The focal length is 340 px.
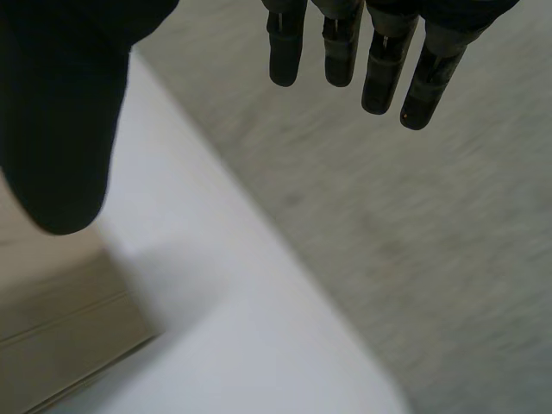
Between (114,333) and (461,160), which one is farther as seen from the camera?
(461,160)

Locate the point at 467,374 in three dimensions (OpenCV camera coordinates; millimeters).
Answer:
(355, 312, 615)

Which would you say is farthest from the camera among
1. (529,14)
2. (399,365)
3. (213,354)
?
(399,365)

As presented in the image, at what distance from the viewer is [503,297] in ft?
1.909

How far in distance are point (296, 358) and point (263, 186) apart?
33.9 centimetres

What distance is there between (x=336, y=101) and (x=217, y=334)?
0.454m

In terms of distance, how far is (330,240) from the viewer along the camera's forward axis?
658 mm

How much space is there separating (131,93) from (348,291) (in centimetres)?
55.1

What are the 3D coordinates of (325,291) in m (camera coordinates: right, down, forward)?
(0.104, 0.172, 0.674)

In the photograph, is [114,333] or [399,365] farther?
[399,365]

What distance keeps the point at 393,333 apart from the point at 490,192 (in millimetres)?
309

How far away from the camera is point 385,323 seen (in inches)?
25.51

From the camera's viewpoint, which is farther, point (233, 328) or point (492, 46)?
point (492, 46)

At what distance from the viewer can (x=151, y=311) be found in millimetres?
312

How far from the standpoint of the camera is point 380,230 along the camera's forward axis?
24.74 inches

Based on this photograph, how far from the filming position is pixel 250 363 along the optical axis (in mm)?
372

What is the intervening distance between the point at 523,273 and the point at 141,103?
73.3 cm

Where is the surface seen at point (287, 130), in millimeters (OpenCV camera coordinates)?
(28, -142, 656)

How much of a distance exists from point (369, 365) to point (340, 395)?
6.74 inches

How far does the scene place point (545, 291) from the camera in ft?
1.843

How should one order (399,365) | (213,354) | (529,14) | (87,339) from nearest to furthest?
(87,339) < (213,354) < (529,14) < (399,365)

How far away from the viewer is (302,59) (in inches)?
24.86

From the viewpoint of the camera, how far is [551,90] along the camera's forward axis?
524 millimetres
